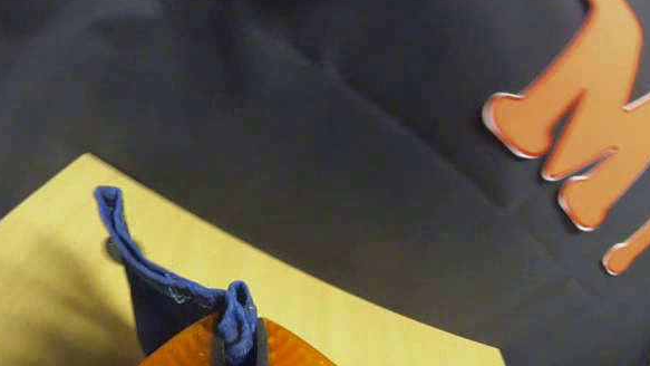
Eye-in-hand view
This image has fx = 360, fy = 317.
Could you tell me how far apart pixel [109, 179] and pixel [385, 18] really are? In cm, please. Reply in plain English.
Close to 46.9 centimetres.

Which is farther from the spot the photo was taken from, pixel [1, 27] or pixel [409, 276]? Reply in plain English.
Looks like pixel [409, 276].

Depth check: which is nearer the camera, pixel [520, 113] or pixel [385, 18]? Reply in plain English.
That's pixel [385, 18].

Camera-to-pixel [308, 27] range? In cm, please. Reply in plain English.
Looks like 39.9 centimetres.

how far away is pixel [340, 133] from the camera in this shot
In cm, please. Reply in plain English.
Its depth is about 48.6 centimetres.

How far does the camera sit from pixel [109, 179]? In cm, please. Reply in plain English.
Looks like 47.0 centimetres.

